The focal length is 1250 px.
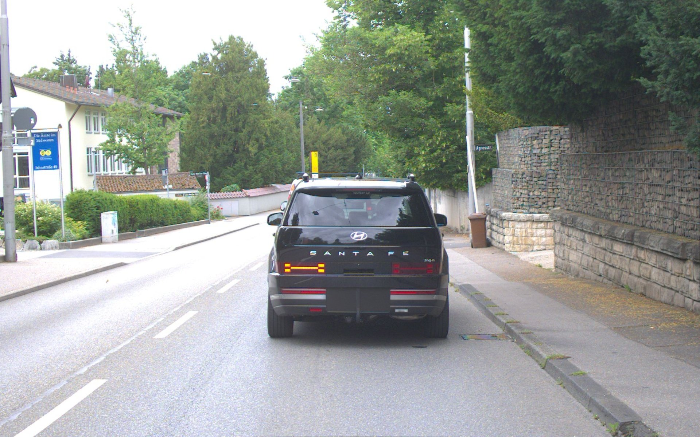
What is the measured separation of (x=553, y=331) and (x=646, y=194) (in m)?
4.30

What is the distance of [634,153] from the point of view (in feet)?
58.9

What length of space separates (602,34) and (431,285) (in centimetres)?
391

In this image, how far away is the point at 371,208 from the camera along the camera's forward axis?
12.1m

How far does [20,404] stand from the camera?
9.18 m

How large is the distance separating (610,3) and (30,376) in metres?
7.37

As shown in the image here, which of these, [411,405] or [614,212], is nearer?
[411,405]

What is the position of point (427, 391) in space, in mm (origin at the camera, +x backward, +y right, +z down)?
(-9805, 627, 1387)

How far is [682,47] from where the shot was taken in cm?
977

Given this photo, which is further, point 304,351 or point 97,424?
point 304,351

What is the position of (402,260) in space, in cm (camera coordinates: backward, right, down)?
(-1202, 53, 44)

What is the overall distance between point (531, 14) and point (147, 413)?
749 cm

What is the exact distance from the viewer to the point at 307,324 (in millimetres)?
12944

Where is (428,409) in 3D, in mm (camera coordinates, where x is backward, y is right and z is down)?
(-8957, 583, 1397)

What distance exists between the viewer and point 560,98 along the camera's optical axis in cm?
1689

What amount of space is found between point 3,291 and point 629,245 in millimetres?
10499

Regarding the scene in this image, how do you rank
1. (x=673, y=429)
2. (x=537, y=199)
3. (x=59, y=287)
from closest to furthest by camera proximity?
(x=673, y=429) < (x=59, y=287) < (x=537, y=199)

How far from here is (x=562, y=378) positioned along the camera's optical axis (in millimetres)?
10342

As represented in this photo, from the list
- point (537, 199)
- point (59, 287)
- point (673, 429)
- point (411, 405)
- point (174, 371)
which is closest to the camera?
point (673, 429)

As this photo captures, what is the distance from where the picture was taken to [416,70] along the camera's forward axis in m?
43.4

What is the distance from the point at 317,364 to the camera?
38.3ft

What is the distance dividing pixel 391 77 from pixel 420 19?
10.8 ft

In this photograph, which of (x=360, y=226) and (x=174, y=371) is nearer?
(x=174, y=371)
